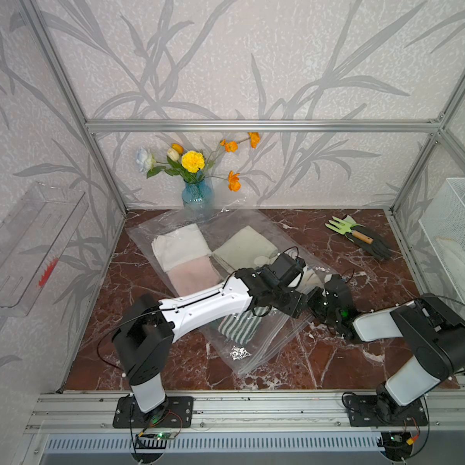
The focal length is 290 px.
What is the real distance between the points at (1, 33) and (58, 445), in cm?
99.7
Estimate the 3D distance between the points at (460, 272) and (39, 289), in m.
1.043
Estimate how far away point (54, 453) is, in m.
0.704
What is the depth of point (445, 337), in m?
0.479
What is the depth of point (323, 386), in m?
0.793
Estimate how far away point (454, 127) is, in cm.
93.6
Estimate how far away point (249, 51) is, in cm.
81.5
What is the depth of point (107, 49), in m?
0.803
